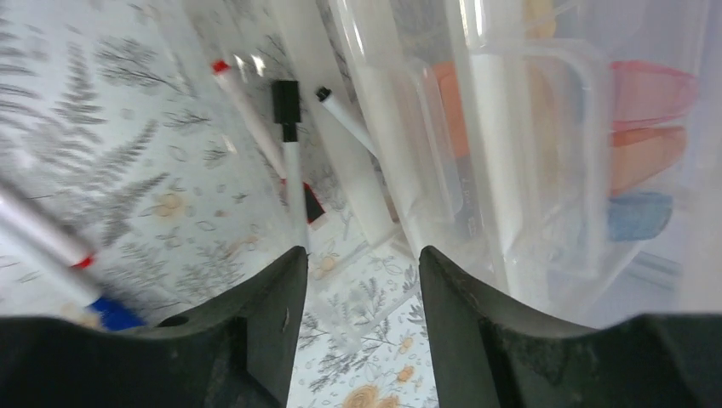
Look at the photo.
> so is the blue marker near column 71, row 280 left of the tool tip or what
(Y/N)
Y.
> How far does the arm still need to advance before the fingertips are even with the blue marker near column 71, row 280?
0.006 m.
